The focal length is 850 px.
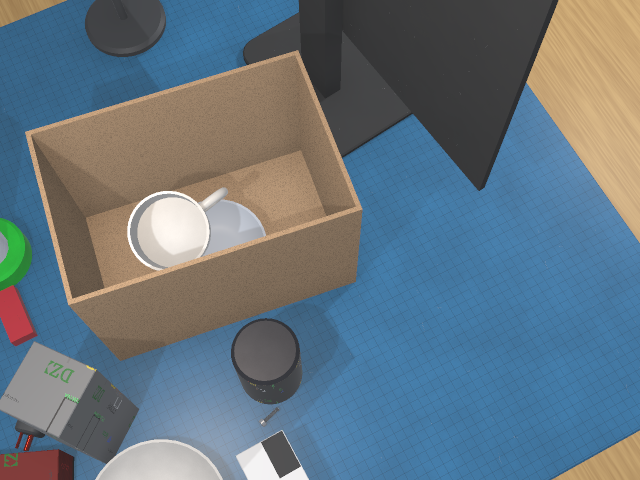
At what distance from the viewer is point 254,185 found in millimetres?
1102

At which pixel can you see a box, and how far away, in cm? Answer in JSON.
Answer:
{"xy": [69, 403], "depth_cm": 79.9}

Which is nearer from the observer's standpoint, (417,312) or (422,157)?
(417,312)

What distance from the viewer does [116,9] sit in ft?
3.825

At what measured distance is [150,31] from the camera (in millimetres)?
1174

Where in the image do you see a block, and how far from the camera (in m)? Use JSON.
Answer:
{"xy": [15, 316], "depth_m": 1.023}

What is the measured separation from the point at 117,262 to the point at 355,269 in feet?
0.982

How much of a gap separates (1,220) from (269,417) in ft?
1.347

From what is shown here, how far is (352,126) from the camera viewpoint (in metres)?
1.125

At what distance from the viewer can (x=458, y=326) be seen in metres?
1.032

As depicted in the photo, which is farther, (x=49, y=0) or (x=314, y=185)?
(x=49, y=0)

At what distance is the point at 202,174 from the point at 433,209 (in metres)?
0.299

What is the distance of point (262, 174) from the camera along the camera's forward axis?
1.107 meters

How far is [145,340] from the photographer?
0.983 m

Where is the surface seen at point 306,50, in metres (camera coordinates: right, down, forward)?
(-0.017, -0.244, 1.097)

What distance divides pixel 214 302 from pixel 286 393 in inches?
5.21

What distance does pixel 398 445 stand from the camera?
0.979 meters

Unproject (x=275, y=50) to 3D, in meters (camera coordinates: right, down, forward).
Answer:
(-0.061, -0.260, 1.171)

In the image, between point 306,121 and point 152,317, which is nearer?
point 152,317
